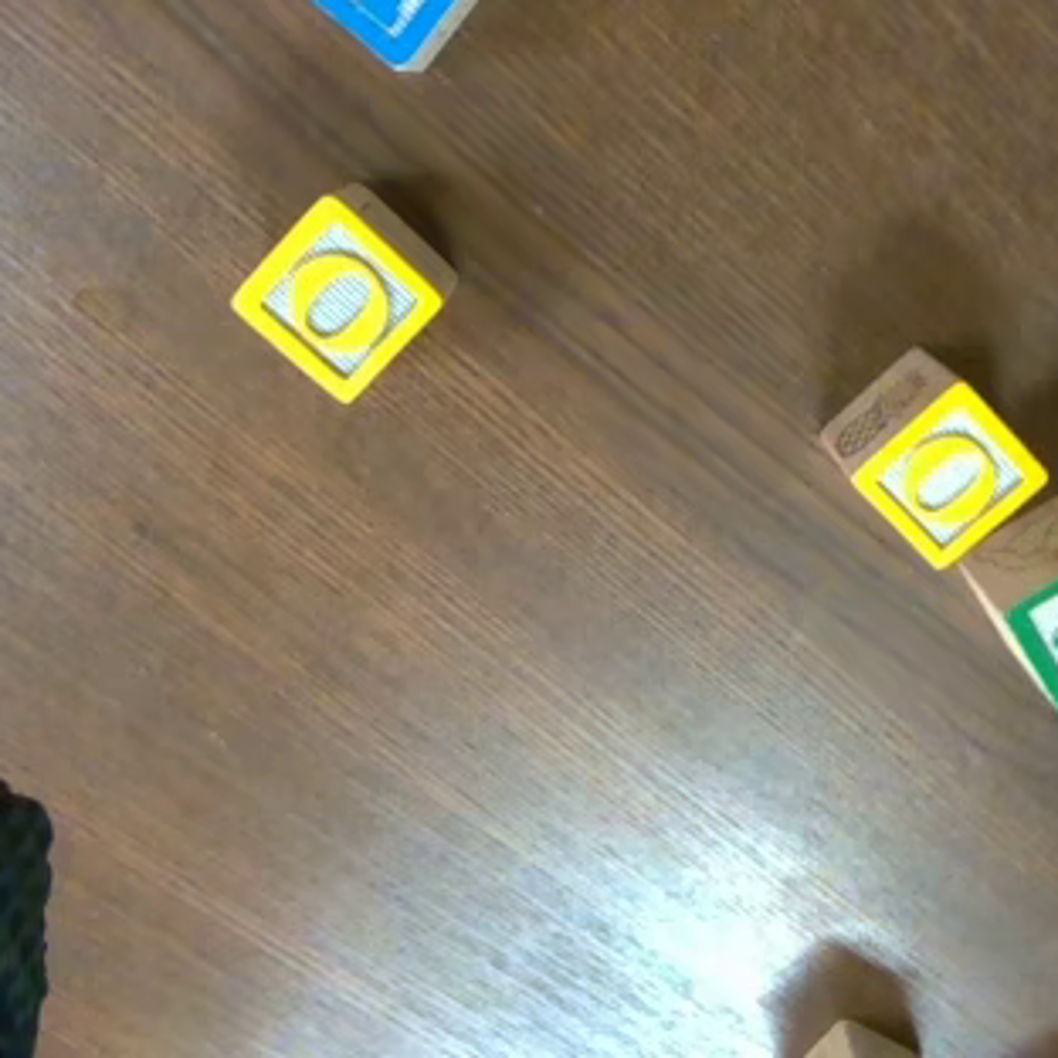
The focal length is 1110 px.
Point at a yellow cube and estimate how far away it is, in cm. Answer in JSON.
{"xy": [944, 469], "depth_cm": 22.5}
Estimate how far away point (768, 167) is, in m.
0.235
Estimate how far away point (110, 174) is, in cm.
23.4
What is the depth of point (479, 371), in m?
0.248
